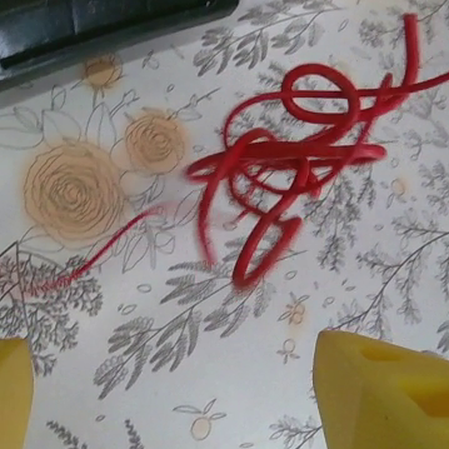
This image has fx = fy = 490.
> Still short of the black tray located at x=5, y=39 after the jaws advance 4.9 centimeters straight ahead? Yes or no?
yes
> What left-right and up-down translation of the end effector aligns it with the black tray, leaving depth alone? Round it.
left by 5 centimeters, then up by 5 centimeters
